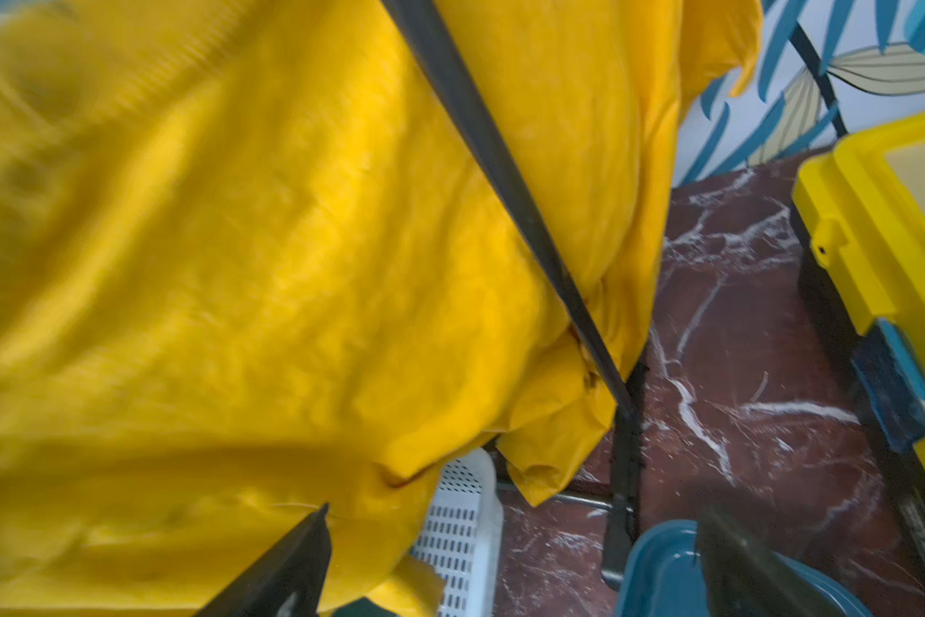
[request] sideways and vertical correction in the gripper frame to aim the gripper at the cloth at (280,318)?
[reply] It's 9.2 cm to the left and 2.2 cm up in the gripper's frame.
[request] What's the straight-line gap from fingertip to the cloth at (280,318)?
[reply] That's about 11.6 cm.
